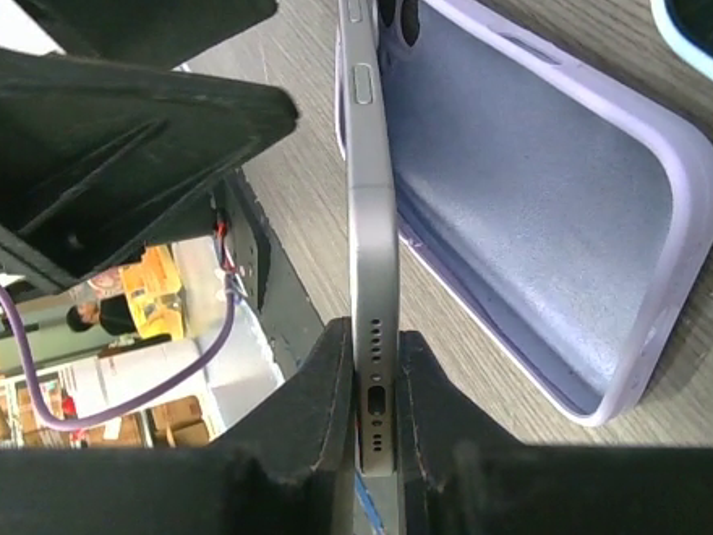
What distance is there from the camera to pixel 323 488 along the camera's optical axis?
71 mm

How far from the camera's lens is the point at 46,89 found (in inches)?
6.03

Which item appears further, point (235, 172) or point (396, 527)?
point (235, 172)

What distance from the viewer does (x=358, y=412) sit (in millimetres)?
114

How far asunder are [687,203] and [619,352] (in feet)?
0.17

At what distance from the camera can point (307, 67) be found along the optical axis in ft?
0.94

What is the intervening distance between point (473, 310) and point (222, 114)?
0.09 m

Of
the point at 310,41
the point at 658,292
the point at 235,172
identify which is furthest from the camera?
the point at 235,172

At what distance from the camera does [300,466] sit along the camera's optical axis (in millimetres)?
70

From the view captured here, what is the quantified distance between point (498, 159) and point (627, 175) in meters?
0.05

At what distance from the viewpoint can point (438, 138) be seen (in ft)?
0.64

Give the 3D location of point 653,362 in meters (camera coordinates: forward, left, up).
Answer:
(0.131, -0.063, -0.020)

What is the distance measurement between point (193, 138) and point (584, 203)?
0.340ft

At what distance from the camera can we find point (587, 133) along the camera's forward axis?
0.451ft

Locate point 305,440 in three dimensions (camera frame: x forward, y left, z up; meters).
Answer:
(0.081, 0.006, -0.022)

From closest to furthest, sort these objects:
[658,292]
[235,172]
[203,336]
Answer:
[658,292] < [235,172] < [203,336]

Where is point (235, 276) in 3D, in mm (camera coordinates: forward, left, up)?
(498, 93, -7)

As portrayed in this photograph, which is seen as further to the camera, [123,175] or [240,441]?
[123,175]

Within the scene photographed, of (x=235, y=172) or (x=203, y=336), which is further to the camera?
(x=203, y=336)

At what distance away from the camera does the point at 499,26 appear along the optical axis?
14.1 cm

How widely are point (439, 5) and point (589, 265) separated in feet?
0.24

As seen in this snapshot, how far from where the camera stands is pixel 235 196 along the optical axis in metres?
0.43

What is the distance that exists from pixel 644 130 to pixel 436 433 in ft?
0.21
